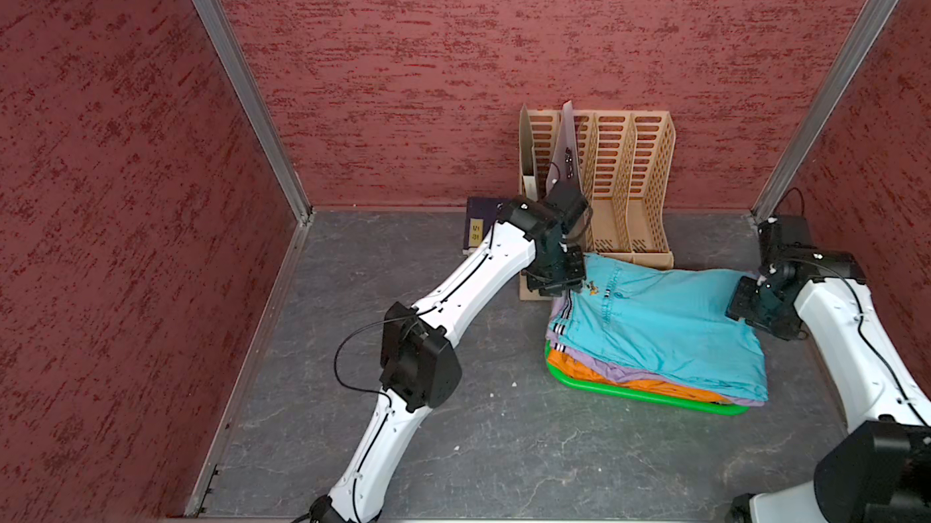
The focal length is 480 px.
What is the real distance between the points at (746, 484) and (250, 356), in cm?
100.2
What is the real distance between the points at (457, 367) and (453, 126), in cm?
63.8
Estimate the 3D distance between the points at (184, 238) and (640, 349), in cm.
80.9
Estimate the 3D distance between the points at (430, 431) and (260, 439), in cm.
30.4
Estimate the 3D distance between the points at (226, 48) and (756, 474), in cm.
124.4
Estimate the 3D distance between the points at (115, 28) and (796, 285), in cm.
97.5
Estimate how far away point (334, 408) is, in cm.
90.5
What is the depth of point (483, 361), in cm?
96.9
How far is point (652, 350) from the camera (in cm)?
83.0
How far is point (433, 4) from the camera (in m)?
0.872
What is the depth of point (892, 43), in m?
0.850
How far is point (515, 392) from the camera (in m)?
0.929
